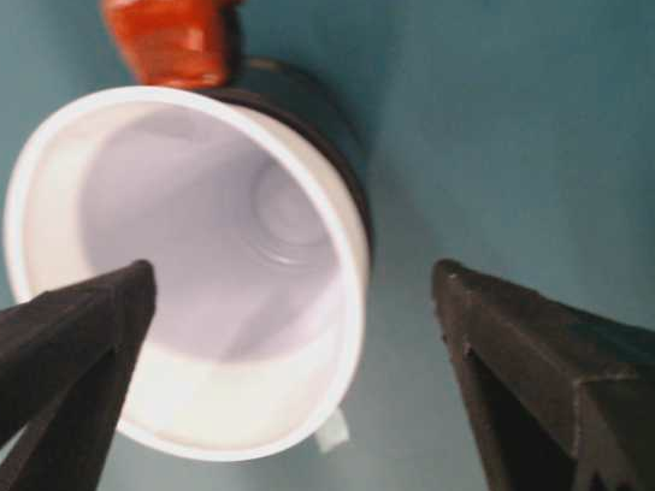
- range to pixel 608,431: 2.4 in.
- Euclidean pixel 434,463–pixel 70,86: 7.0 in.
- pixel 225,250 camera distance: 8.3 in.
